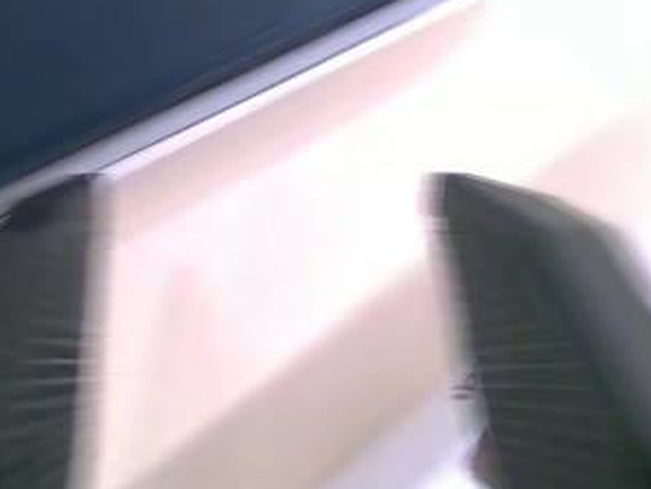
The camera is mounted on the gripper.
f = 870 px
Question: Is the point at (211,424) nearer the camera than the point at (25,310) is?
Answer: no

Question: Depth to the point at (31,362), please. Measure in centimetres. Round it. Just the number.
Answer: 7

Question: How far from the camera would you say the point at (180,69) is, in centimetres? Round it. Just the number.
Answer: 13

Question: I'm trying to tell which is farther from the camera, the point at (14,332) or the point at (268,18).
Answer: point at (268,18)

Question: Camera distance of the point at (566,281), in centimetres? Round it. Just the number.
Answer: 8

